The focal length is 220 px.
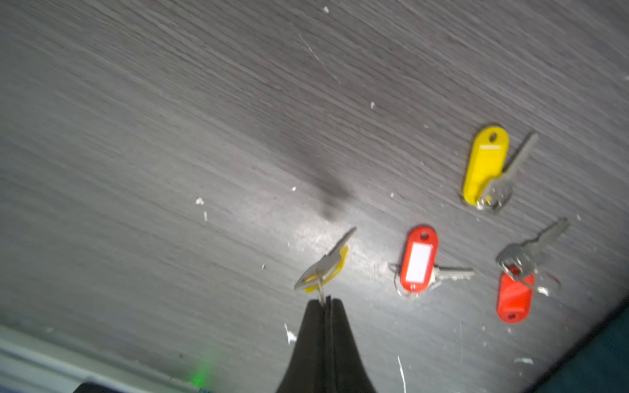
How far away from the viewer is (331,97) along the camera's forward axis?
0.137m

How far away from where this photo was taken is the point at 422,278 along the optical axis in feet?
0.537

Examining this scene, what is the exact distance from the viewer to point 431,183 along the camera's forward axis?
15.0 cm

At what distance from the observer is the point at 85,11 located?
0.420ft

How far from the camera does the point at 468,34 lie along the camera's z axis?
126 mm

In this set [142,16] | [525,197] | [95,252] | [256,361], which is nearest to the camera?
[142,16]

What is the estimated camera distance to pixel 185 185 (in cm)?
15.5

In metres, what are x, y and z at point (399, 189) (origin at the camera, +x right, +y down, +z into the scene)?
(0.056, 0.000, 0.152)

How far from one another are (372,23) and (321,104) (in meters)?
0.050

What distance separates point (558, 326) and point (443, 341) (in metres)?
0.092

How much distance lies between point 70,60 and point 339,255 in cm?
20.5

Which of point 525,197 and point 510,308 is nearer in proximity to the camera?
point 525,197

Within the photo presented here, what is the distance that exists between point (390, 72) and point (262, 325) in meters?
0.205

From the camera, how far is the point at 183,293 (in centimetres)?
18.2

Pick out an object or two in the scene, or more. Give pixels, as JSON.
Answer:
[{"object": "yellow-tagged key", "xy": [323, 269]}]

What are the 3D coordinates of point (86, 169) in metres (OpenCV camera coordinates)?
(-0.164, -0.013, 0.154)

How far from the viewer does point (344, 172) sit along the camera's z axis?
15.0 centimetres

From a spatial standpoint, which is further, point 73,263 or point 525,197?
point 73,263
